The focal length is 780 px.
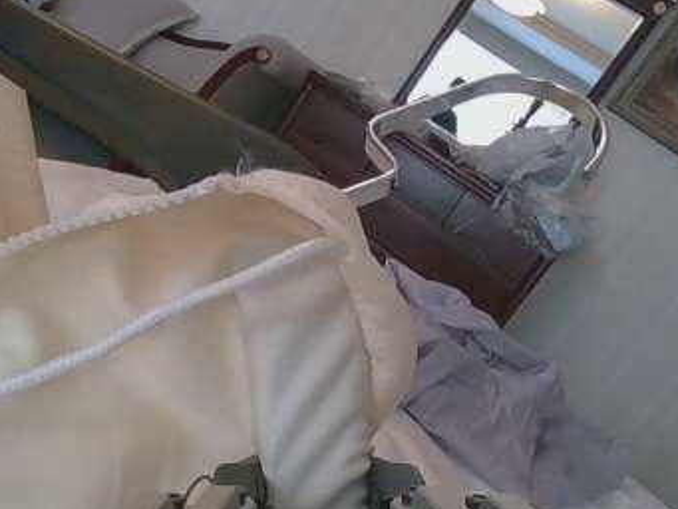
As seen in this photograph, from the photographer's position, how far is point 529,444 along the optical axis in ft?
3.090

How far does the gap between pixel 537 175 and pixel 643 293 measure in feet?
2.519

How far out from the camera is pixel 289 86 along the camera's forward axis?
305.2 cm

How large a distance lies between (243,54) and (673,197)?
1759 millimetres

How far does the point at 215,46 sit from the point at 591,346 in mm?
2110

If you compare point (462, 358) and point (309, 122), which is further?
point (309, 122)

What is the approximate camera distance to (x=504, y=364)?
3.453ft

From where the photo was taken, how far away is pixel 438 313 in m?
1.060

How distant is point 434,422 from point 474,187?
2091 mm

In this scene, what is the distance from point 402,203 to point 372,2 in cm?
104.5

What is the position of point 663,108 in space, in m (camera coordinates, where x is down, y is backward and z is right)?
(-0.565, -3.173, 1.255)

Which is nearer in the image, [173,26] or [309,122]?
[309,122]

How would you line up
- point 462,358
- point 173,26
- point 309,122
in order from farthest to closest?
point 173,26, point 309,122, point 462,358

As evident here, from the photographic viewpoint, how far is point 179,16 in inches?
142.85

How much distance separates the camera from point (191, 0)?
12.137 feet

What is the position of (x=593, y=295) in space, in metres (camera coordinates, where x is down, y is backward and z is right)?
(0.170, -3.267, 1.033)

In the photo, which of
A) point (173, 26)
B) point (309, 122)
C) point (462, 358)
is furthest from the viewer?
point (173, 26)

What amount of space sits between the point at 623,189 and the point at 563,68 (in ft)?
1.770

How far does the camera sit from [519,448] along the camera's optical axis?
908 mm

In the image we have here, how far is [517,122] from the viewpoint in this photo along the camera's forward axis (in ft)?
10.741

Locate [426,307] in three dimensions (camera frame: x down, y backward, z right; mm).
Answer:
(74, -1090, 119)

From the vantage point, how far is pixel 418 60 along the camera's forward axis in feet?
11.135
